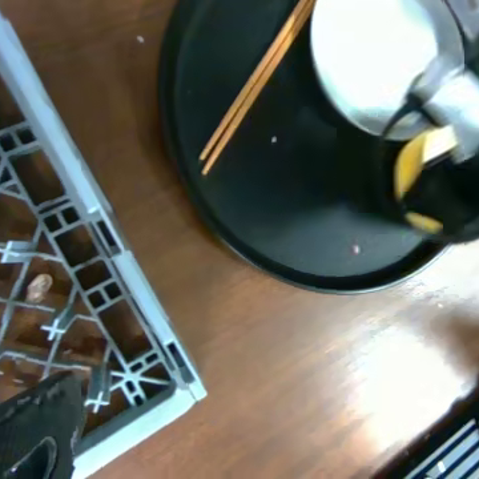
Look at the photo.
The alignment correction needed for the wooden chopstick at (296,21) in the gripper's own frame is 0.0 cm to the right and 7.9 cm up.
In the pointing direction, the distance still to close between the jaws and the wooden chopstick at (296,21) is 40.6 cm.
